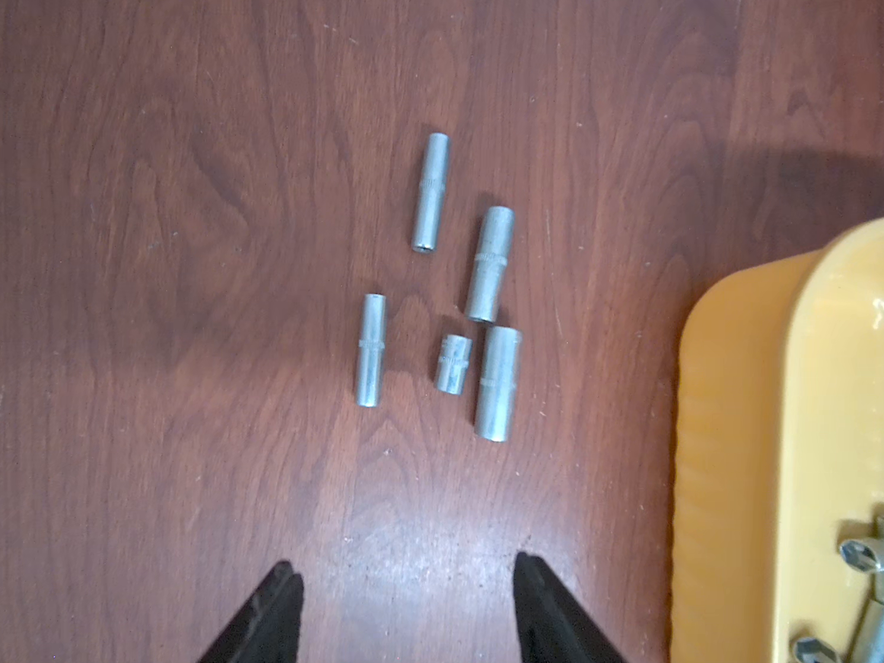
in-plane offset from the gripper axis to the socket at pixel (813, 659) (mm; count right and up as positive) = [211, -149]
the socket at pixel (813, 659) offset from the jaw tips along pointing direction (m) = 0.05
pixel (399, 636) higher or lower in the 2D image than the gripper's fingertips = lower
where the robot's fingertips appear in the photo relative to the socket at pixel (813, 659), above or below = above
